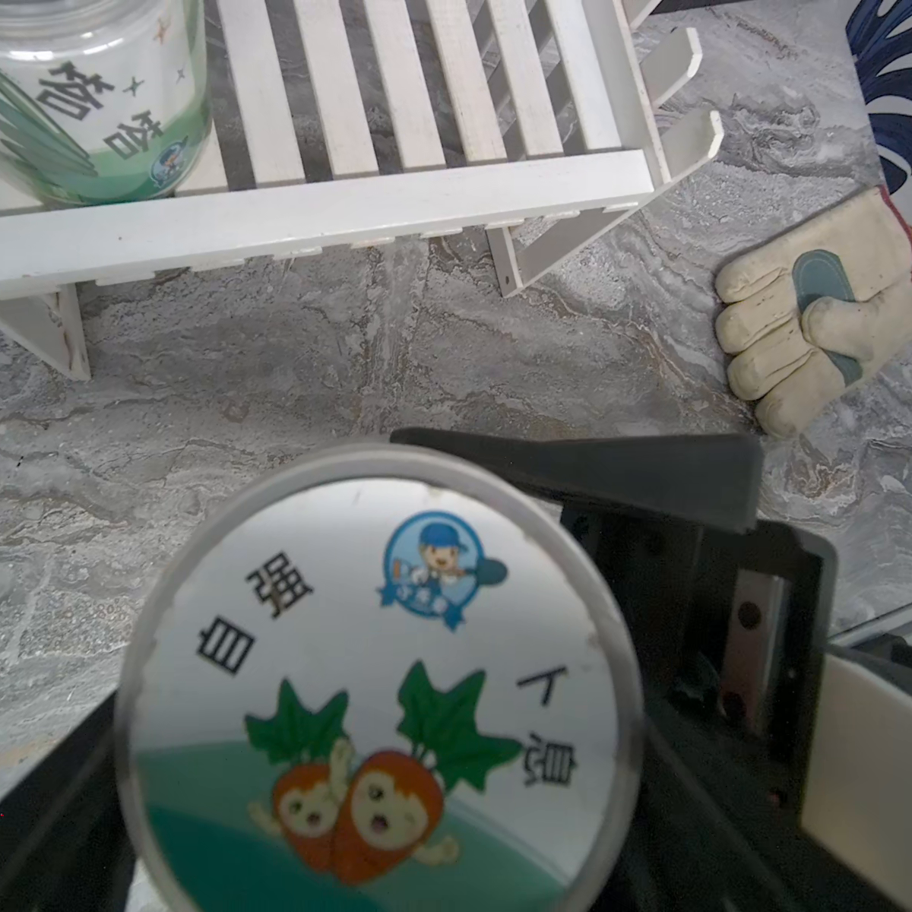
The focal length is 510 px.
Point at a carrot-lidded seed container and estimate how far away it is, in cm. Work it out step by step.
Position in the image: (380, 707)
Edges: (121, 678), (638, 678)
Size in pixels = 638 − 121 = 517 px
True size ≈ 7.8 cm
Depth = focal length × true size / size in pixels = 510 × 7.8 / 517 = 7.7 cm
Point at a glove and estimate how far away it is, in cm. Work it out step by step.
Position in the image: (826, 299)
Edges: (781, 235), (860, 384)
Size in pixels = √((860 − 781)² + (384 − 235)²) = 169 px
True size ≈ 13.7 cm
Depth = focal length × true size / size in pixels = 510 × 13.7 / 169 = 41.3 cm
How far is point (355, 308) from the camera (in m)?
0.341
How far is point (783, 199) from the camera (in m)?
0.457
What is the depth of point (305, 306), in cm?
33.2
